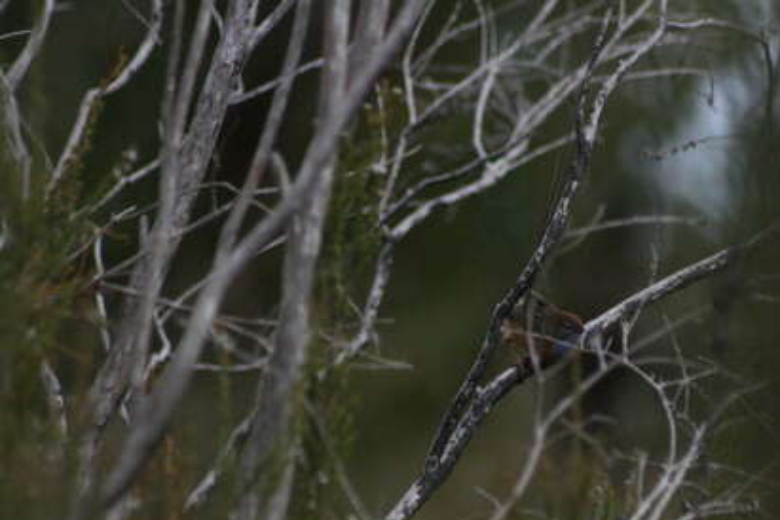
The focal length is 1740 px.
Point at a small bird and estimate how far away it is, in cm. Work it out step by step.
Location: (541, 331)
Endpoints: (503, 323), (579, 340)
Span in pixels = sqrt((579 - 503)**2 + (340 - 323)**2) = 78 px
True span ~ 9.1 cm
Distance from the camera = focal length * true span / span in pixels = 1740 * 9.1 / 78 = 203.0 cm
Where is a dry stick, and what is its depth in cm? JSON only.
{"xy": [519, 378], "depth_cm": 200.0}
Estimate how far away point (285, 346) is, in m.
1.710
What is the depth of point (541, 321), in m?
2.060
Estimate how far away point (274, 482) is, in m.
1.675
